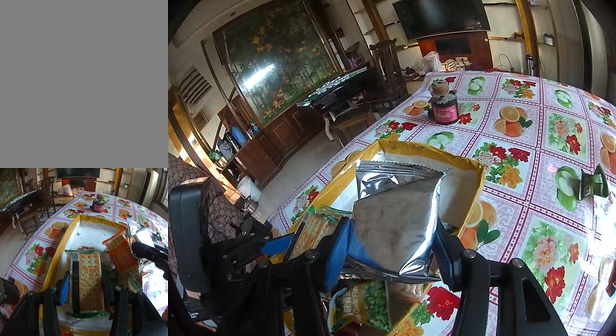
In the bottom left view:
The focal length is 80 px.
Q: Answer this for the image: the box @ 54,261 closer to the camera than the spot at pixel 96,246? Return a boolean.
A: true
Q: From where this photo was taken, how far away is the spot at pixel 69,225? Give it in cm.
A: 20 cm
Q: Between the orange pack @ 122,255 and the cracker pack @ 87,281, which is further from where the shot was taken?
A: the orange pack
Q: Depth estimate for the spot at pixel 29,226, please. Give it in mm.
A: 1337 mm
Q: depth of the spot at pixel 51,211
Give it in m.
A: 1.65 m
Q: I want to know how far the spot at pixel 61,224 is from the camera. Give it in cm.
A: 26 cm
